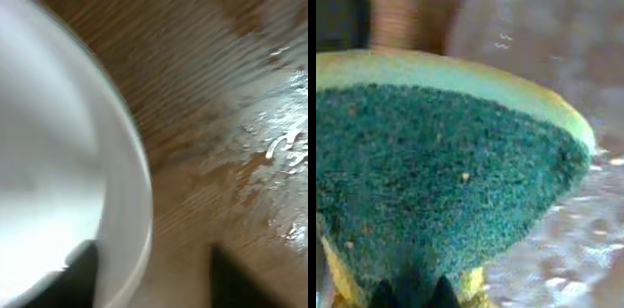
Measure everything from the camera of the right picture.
The estimated distance from the spot at (599,245) to the sponge @ (425,168) is 145 millimetres.
In camera coordinates, the spot at (390,177) has a depth of 92 millimetres.
Out of the spot at (593,28) and the sponge @ (425,168), the one further from the camera is the spot at (593,28).
The spot at (490,241) lies at roughly 98 millimetres from the camera.
In camera coordinates, the spot at (599,245) has a depth of 217 millimetres.
